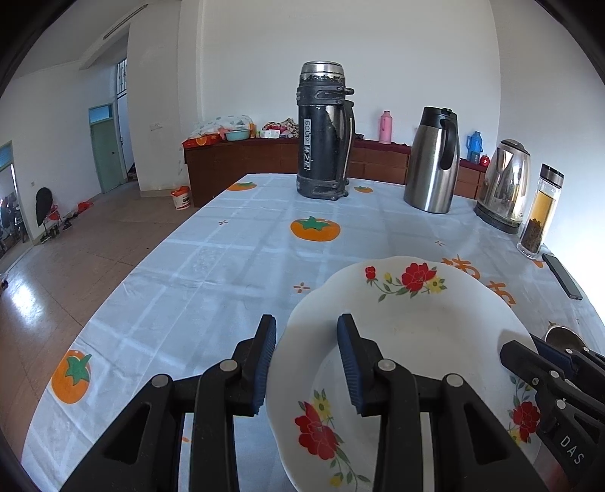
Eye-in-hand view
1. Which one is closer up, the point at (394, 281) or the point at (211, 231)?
point at (394, 281)
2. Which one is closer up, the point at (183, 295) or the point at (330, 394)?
point at (330, 394)
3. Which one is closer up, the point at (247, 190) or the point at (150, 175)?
point at (247, 190)
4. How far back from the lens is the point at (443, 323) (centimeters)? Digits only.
13.9
